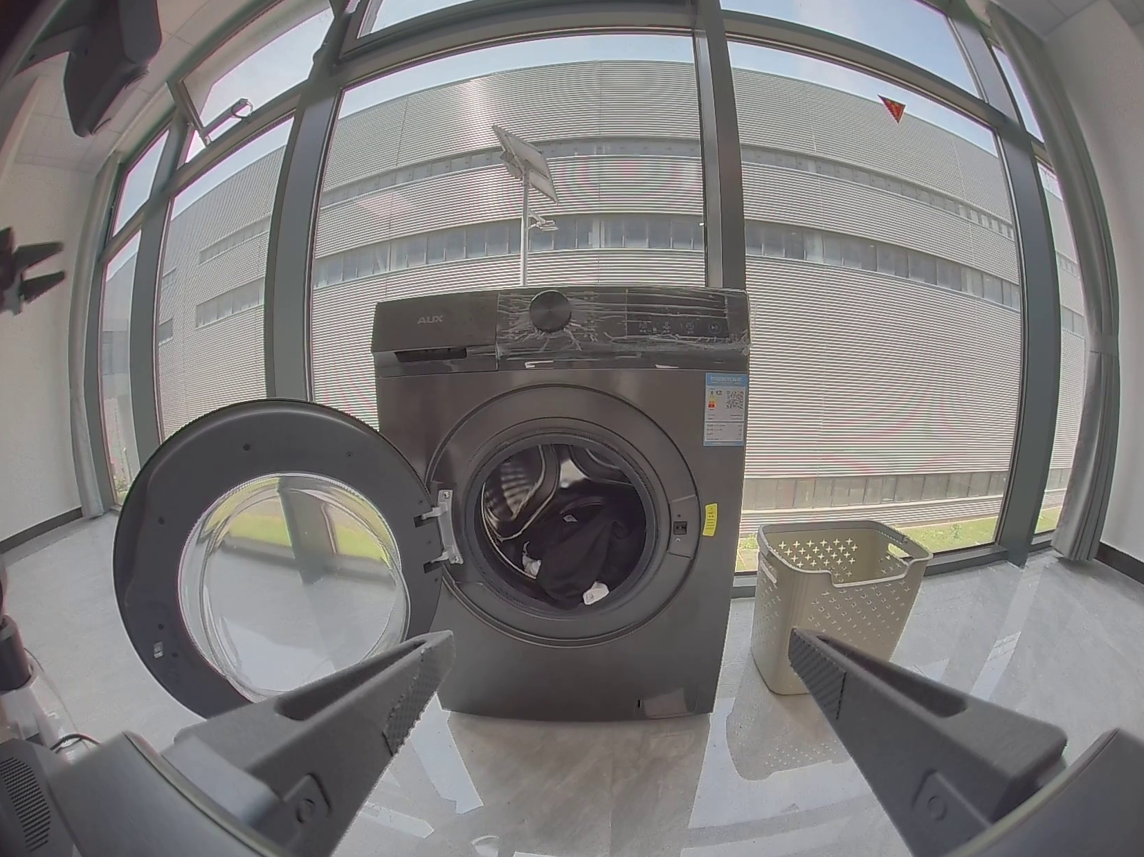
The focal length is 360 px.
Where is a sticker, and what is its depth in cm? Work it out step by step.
Pixel: (727, 391)
Edge pixels: (723, 445), (727, 373)
Size in the image = √((727 - 723)² + (445 - 373)²) = 72 px
Actual size ≈ 10.8 cm
Distance from the camera = focal length · actual size / size in the image = 360 · 10.8 / 72 = 54.0 cm
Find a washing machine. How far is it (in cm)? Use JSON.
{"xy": [569, 427], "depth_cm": 53.0}
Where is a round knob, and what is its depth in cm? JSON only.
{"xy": [551, 309], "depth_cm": 47.9}
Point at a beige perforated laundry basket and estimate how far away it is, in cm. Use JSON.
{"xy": [865, 601], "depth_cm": 62.8}
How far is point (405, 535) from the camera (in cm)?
46.8
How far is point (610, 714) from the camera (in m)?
0.638
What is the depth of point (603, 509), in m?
0.629
